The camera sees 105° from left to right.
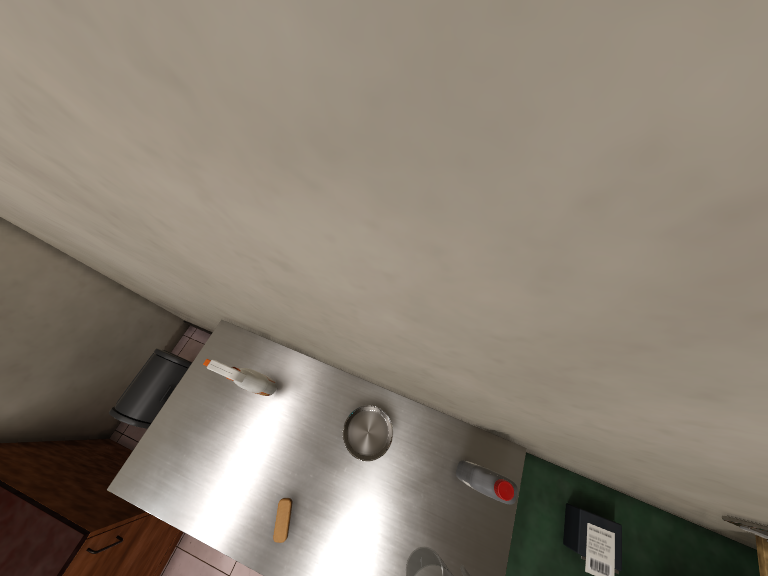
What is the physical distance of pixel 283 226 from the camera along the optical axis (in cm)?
27.0

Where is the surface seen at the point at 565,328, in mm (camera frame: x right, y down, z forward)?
(144, 32, 236)

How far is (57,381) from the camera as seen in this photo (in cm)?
131.3

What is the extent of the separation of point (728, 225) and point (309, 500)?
1017 mm

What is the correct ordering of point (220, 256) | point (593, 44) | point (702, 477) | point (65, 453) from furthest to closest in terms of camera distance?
1. point (65, 453)
2. point (702, 477)
3. point (220, 256)
4. point (593, 44)

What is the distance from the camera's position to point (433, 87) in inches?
4.66

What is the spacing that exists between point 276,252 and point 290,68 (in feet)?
0.716

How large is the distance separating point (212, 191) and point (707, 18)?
302mm

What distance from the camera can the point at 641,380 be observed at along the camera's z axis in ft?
0.860

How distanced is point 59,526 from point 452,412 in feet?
4.164

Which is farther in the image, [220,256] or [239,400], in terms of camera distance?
[239,400]

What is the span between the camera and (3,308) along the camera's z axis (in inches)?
41.59

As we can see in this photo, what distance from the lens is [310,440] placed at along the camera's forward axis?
0.904m

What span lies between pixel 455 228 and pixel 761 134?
118 mm

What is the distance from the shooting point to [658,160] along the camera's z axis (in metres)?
0.110

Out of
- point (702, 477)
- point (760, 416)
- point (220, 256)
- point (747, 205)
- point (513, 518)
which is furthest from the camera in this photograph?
point (513, 518)

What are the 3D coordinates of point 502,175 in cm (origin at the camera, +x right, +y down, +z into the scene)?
(5.6, -5.3, 14.0)

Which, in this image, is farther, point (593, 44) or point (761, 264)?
point (761, 264)

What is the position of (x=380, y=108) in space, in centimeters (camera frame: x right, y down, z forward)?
(-0.2, -8.2, 13.5)

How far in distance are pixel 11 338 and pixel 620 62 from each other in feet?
5.910

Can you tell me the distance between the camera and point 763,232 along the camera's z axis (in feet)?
0.387

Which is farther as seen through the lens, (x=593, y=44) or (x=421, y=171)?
(x=421, y=171)

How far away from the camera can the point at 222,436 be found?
2.960 feet
